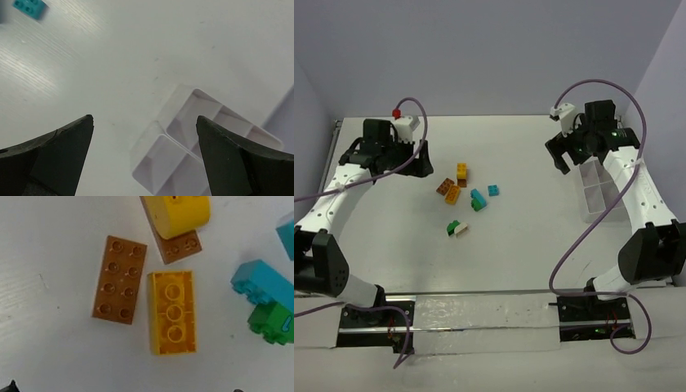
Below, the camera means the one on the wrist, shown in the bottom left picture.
depth reading for the flat brown brick at (120, 279)	0.31 meters.
grip width for the flat brown brick at (120, 279)	0.03 meters.
the orange brick at (172, 312) longest dimension	0.06 meters.
true width of the orange brick at (172, 312)	0.04 meters.
the flat brown brick at (120, 279) real-world length	0.06 meters.
